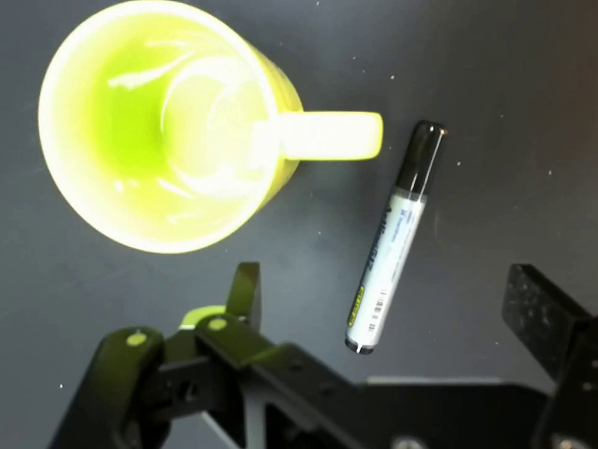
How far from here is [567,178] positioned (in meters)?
0.236

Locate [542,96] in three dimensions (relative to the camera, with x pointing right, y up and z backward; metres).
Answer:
(0.122, 0.064, -0.229)

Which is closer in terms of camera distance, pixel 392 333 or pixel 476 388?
pixel 476 388

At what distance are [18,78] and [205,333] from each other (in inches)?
8.95

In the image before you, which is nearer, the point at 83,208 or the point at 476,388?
the point at 476,388

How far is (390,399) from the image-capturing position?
0.276ft

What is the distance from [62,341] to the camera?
29.4cm

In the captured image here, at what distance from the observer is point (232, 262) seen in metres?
0.268

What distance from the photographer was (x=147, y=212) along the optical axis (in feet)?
0.632

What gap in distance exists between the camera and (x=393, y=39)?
23.1cm

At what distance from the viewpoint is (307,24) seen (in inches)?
9.23

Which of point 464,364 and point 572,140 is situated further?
point 464,364

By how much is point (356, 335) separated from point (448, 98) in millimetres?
134

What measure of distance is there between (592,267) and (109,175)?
24.6 centimetres

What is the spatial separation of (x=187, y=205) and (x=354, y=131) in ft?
0.311

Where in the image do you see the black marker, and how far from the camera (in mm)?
(394, 239), 235 mm

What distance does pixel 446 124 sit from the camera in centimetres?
23.7

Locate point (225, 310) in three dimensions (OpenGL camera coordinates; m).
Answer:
(-0.020, -0.024, -0.127)
